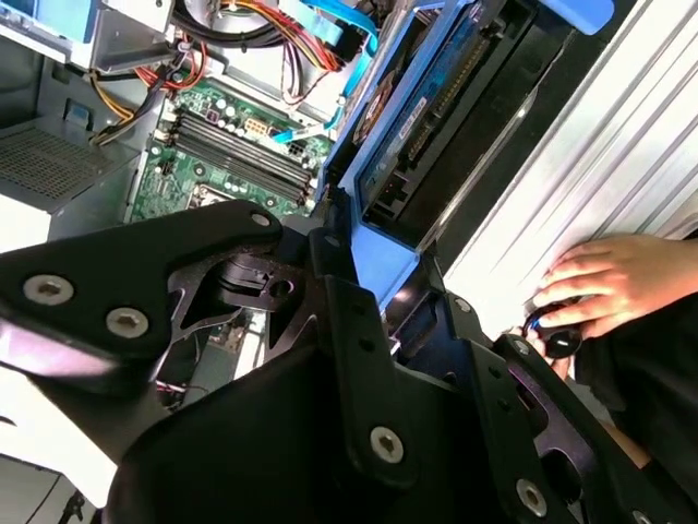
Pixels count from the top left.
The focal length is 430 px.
Prompt: which is deeper the point at x=327, y=294 or the point at x=257, y=170
Response: point at x=257, y=170

Prompt: In this image, is the point at x=669, y=64 over 0.8 meters away from the camera?
Response: no

Prompt: Can you measure the point at x=669, y=64 to the point at x=189, y=199, in m? Digits only.
Response: 0.475

Prompt: Estimate how far the point at x=524, y=216 lies from the point at x=257, y=170 in the physical scene. Use m. Digits only.
Response: 0.286

Prompt: distance the point at x=629, y=156 and the point at x=671, y=98
Use m. Digits only.
Response: 0.060

Prompt: What's the depth of the point at x=524, y=216 in this frame, in m? Digits only.
Response: 0.467

Prompt: Depth reading at the point at x=629, y=156, in m? Digits only.
Response: 0.437

